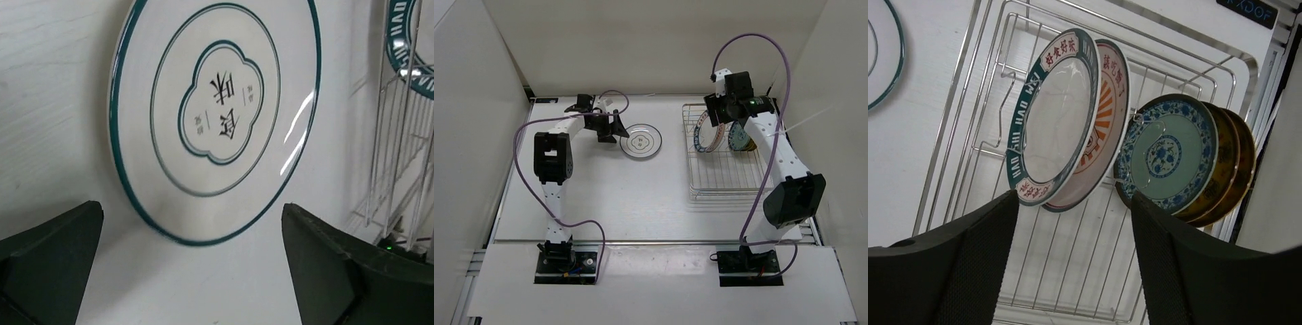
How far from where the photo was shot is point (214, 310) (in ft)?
0.887

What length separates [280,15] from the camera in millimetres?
224

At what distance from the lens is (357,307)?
0.076m

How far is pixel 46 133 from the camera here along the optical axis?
0.133 m

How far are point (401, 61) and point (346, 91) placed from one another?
0.220ft

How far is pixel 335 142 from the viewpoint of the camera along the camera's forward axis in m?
0.359

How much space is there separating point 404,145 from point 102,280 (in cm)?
56.5

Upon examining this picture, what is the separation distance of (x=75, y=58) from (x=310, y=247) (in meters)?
0.118

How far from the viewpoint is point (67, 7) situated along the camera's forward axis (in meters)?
0.127

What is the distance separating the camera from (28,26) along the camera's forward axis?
0.118 meters

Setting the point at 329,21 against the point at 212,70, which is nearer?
the point at 212,70

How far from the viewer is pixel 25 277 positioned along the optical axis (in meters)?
0.086

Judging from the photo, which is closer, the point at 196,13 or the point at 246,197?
the point at 196,13

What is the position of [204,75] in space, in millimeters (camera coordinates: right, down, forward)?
(-7, -50, 188)

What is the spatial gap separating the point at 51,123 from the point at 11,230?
49 mm

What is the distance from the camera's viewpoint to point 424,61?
351mm

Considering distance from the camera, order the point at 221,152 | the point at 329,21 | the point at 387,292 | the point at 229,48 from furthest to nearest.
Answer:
the point at 329,21 → the point at 221,152 → the point at 229,48 → the point at 387,292

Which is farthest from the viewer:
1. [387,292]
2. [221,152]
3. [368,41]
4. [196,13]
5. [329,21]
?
[368,41]

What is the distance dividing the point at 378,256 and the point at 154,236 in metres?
0.137

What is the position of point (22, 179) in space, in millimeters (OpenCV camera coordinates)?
(-81, 7, 130)

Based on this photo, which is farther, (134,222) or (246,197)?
(246,197)

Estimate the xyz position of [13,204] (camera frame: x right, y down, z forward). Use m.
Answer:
(-0.085, 0.018, 0.130)

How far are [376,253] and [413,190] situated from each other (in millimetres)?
765
